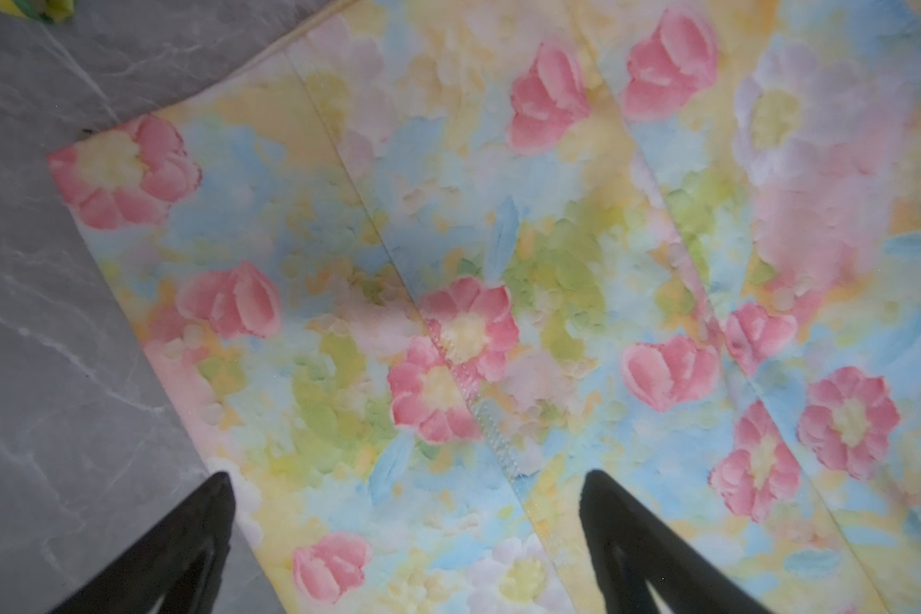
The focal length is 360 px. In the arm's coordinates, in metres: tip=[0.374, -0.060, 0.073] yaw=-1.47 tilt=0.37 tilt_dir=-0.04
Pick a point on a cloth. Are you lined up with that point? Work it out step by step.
Cloth: at (535, 234)
Spot straight below the gripper: (405, 399)
Error right in the picture: about 0.053 m
Error up in the picture: about 0.065 m
Picture right, in the arm's axes = (cos(yaw), sin(yaw)) = (cos(-1.47), sin(-1.47)) = (0.101, -0.995)
Picture up, in the arm's axes = (-sin(yaw), cos(yaw)) = (0.995, 0.101)
Move = error right * picture right + error up * picture up = 0.053 * (0.101, -0.995) + 0.065 * (0.995, 0.101) = (0.070, -0.046) m
Target = tip + move = (0.374, -0.060) + (0.070, -0.046) = (0.444, -0.106) m
Distance to move = sqrt(0.070^2 + (-0.046)^2) = 0.084 m
Lined up (within 0.02 m)? 0.084 >= 0.02, so no
